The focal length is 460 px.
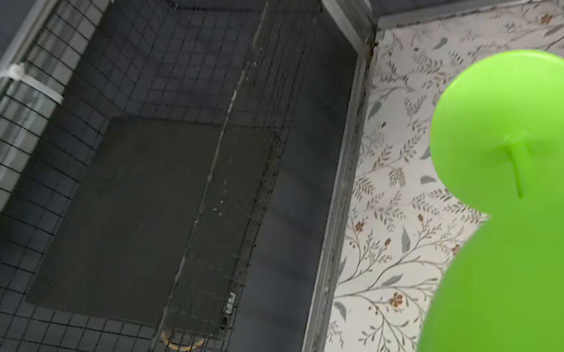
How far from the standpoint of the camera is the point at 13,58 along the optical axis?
363mm

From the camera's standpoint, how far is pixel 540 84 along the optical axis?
0.525ft

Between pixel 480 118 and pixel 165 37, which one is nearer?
pixel 480 118

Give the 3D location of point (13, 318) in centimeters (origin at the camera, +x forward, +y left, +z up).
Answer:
(36.2, 16.5, -8.5)

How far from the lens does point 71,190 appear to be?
389 millimetres

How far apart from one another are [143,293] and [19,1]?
0.214 meters

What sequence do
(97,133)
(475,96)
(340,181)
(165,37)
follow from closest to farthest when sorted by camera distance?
(475,96) < (97,133) < (165,37) < (340,181)

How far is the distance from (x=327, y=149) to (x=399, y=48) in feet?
0.603

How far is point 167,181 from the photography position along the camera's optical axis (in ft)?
1.179

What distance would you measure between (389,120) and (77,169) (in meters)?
0.390

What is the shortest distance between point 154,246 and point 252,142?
0.090 metres

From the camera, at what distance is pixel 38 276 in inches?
14.39

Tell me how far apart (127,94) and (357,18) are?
438 millimetres

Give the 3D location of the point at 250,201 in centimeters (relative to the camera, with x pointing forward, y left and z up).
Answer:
(33.5, 1.7, -1.6)

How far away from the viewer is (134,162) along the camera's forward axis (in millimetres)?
377

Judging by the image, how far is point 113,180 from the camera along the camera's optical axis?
0.377 m

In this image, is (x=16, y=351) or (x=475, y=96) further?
(x=16, y=351)

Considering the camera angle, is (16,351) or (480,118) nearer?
(480,118)

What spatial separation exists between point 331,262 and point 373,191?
0.369 feet

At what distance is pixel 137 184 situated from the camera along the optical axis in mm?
367

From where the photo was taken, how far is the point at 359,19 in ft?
2.443

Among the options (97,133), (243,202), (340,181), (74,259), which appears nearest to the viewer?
(243,202)

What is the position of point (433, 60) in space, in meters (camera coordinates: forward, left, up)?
(0.630, -0.220, 0.157)
